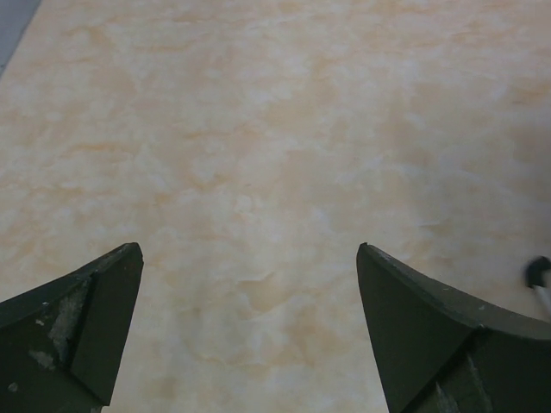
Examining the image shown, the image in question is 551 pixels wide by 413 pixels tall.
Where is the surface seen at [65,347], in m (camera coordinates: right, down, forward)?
(-0.051, 0.034, 0.086)

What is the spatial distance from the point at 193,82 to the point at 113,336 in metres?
0.327

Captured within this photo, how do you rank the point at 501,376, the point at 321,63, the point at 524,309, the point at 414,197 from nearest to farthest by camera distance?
the point at 501,376
the point at 524,309
the point at 414,197
the point at 321,63

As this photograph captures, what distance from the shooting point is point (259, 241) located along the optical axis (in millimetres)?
303

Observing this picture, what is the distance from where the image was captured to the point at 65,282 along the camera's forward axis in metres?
0.097

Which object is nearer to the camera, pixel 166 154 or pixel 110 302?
pixel 110 302

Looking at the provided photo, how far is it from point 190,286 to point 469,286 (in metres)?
0.208

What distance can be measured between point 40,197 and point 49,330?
0.996 feet

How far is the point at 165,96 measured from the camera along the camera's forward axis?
15.04 inches

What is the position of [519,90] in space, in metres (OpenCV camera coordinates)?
(0.229, -0.109, 0.368)

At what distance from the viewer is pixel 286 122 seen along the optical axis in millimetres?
359

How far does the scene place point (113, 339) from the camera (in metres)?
0.116

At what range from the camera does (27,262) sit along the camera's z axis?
0.985ft

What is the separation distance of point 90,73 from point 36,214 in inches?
7.00

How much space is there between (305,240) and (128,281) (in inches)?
7.41

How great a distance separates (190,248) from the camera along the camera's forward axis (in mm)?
302

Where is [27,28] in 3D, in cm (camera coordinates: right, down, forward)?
(-32.7, -23.5, 46.1)

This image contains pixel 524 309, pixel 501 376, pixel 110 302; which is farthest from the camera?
pixel 524 309

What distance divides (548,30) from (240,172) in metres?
0.355

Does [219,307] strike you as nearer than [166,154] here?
Yes

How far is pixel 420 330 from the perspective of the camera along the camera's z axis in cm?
9.6

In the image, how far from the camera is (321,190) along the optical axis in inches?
12.72
